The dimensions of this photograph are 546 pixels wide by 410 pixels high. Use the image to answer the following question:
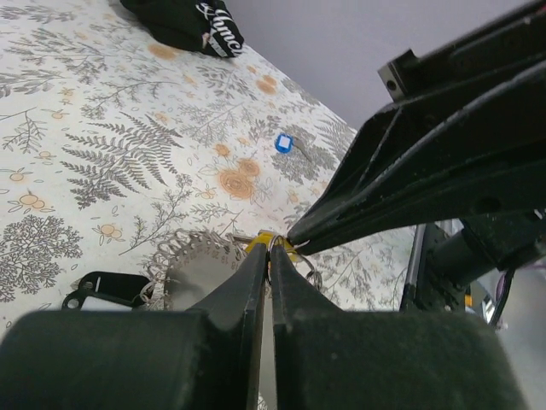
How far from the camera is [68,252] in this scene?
238 millimetres

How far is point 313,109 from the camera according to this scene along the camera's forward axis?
627 mm

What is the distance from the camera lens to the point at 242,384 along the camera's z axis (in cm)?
5.9

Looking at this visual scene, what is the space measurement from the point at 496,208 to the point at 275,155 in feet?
1.168

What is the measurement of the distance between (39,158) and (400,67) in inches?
11.22

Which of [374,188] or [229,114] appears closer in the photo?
[374,188]

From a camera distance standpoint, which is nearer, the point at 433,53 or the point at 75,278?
the point at 433,53

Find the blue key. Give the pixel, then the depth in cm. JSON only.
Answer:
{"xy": [283, 143], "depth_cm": 48.3}

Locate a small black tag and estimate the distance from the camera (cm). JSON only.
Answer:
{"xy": [101, 289], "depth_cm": 22.3}

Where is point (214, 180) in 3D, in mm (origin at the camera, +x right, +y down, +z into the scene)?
(-66, -31, 364)

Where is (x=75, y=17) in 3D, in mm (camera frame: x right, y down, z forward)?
(-267, -256, 439)

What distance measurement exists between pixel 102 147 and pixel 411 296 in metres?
0.377

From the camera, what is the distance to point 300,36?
0.674 m

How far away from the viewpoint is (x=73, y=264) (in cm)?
23.4

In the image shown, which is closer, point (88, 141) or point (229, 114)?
point (88, 141)

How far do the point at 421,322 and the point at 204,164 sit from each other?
35.8cm

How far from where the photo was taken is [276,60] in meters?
0.711

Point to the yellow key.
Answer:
(266, 241)

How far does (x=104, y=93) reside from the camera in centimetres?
36.8

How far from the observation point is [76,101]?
339 millimetres
